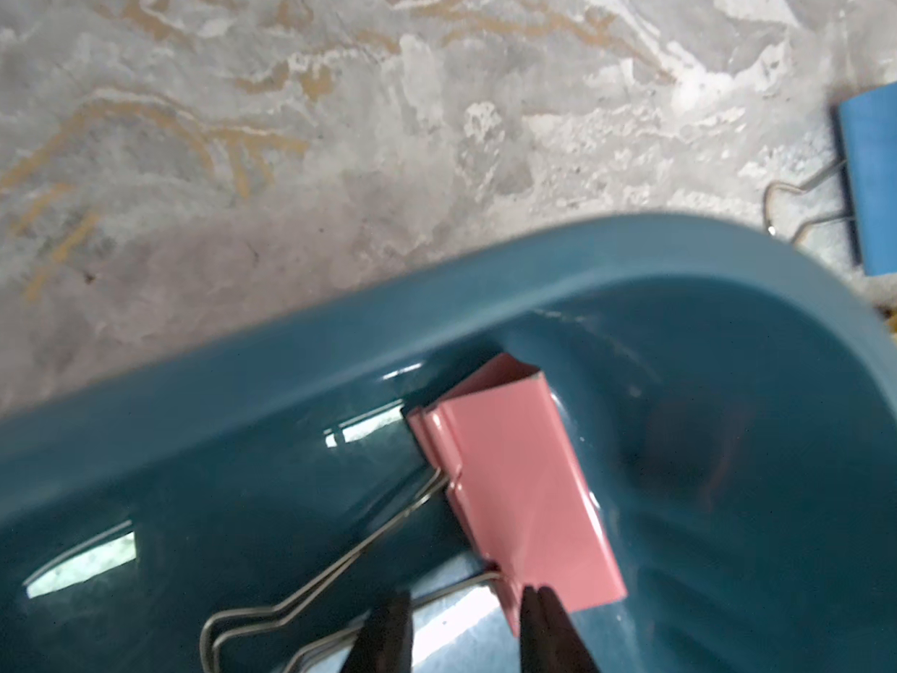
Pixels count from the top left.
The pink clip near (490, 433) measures 0.026 metres across.
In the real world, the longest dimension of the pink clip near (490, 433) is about 0.049 metres.
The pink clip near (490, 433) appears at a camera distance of 0.092 metres.
